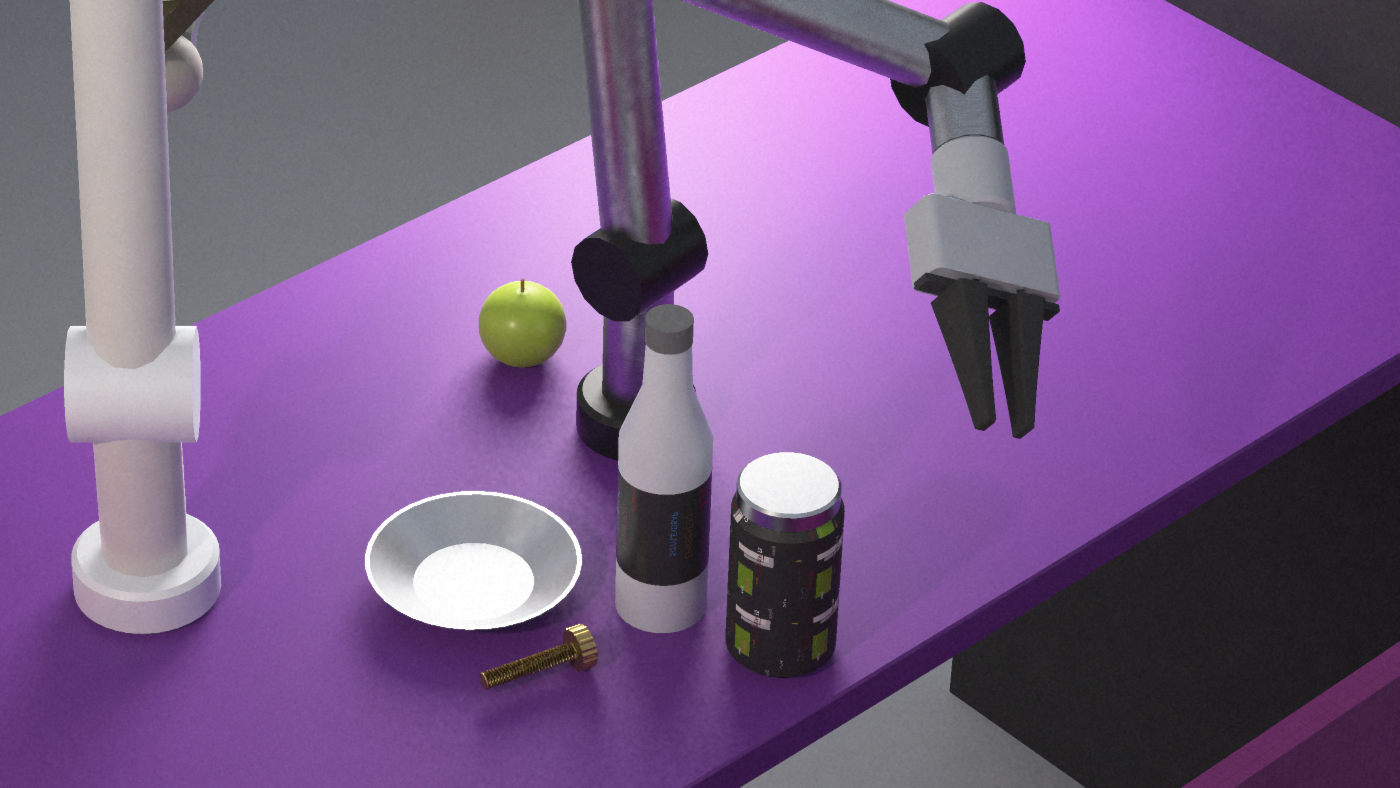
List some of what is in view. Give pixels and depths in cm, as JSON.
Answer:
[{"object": "plate", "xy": [473, 560], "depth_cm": 263.6}, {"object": "bolt", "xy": [570, 650], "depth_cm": 254.6}]

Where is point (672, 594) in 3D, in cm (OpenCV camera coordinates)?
(-1.8, 12.9, 257.1)

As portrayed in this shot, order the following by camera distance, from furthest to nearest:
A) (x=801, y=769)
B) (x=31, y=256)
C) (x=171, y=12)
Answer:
(x=31, y=256) > (x=801, y=769) > (x=171, y=12)

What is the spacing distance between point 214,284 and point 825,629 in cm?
192.0

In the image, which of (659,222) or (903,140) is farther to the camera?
(903,140)

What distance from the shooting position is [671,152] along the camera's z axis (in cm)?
303.6

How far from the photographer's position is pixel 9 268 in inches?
171.45

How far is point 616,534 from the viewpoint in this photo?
2577 mm

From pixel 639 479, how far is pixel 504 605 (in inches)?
5.80

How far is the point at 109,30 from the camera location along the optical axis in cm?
237.5

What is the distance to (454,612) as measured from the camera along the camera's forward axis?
2.594 metres

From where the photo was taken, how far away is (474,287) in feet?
9.478

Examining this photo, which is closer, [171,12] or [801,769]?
[171,12]

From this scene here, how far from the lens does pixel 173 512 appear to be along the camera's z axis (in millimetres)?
2547

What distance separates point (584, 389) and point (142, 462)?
357mm

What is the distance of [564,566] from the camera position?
102.90 inches

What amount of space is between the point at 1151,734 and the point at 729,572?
1183 mm

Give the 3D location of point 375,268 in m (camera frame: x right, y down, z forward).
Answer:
(-0.236, -0.091, 2.904)
